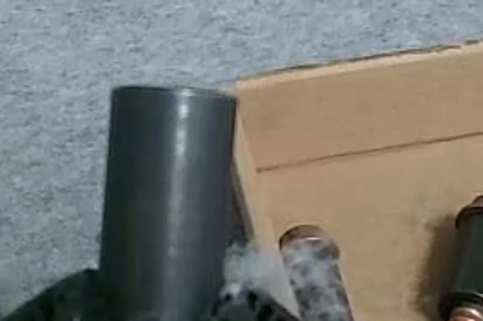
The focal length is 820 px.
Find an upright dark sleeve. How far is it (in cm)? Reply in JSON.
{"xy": [167, 205], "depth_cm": 12.0}
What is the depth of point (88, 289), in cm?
11.8
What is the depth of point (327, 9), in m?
0.38
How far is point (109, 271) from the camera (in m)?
0.12
